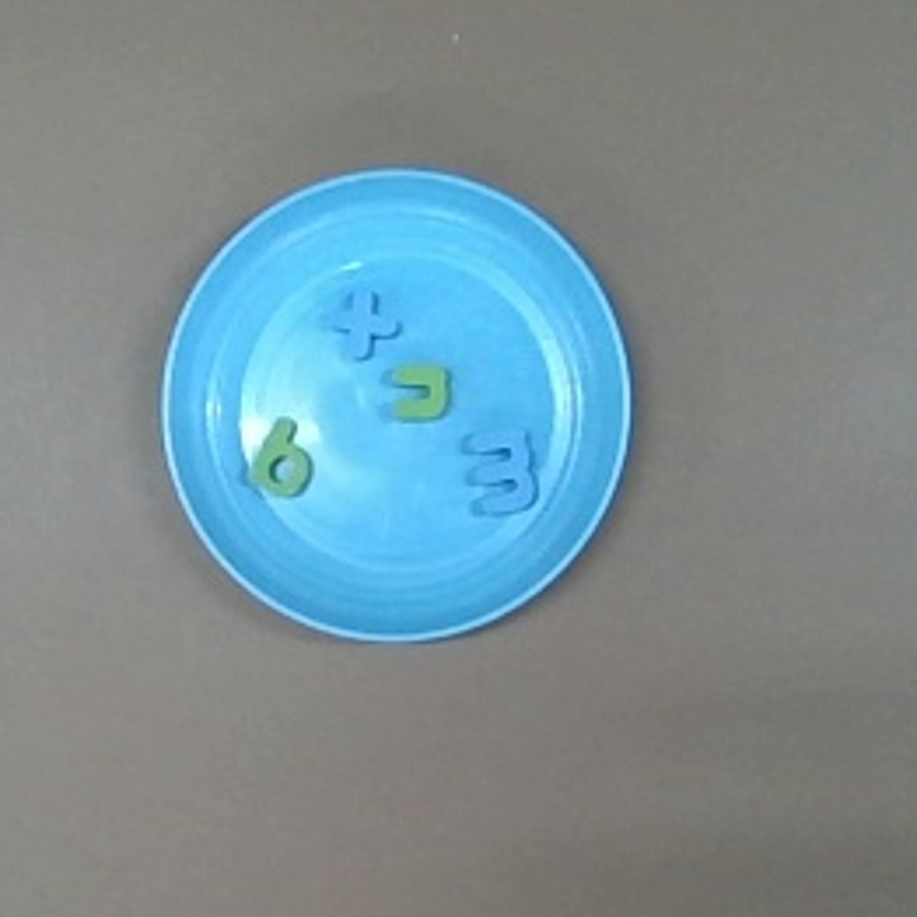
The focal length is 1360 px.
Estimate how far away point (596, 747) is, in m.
0.61
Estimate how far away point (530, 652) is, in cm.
60.8
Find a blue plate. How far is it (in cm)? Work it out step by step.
Pixel: (390, 554)
Opposite edges: (397, 169), (397, 642)
Span in the image = 642 − 169 = 473 px
Real span ≈ 20.1 cm
Distance = focal length × real span / span in the image = 1360 × 20.1 / 473 = 57.8 cm
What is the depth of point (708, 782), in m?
0.61
